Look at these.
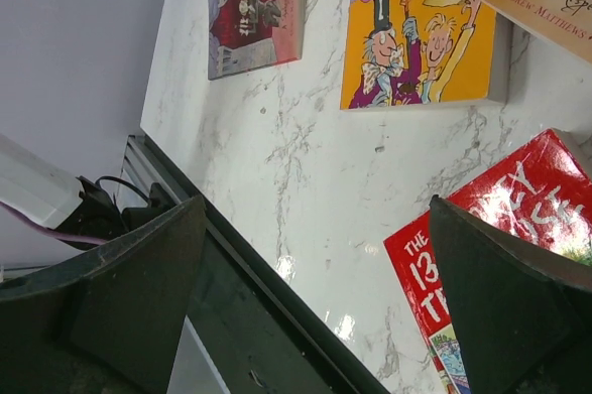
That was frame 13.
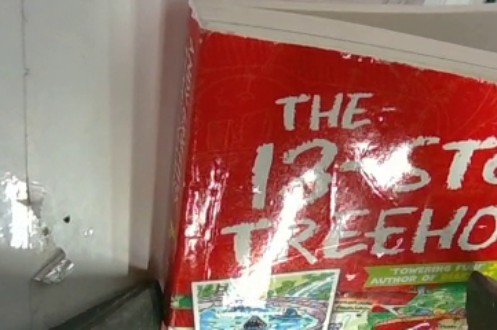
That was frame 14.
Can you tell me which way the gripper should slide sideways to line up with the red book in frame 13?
right

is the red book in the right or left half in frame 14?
right

